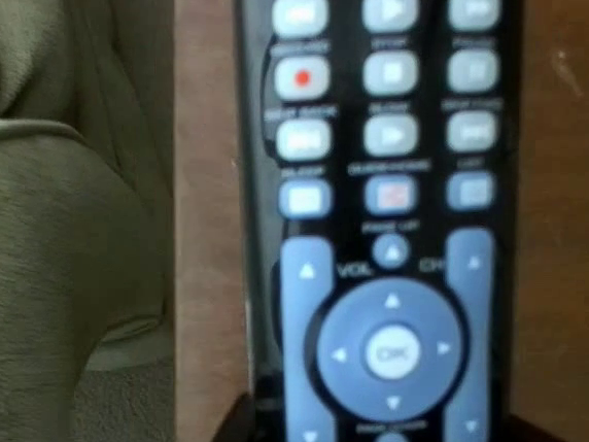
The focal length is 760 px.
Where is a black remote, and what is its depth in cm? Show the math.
Pixel: (375, 37)
Opposite edges: (247, 279), (513, 279)
Size in the image = 513 - 247 = 266 px
Real size ≈ 5.0 cm
Depth = focal length · real size / size in the image = 760 · 5.0 / 266 = 14.3 cm
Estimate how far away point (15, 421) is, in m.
0.289
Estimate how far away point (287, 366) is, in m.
0.145
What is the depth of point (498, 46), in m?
0.135
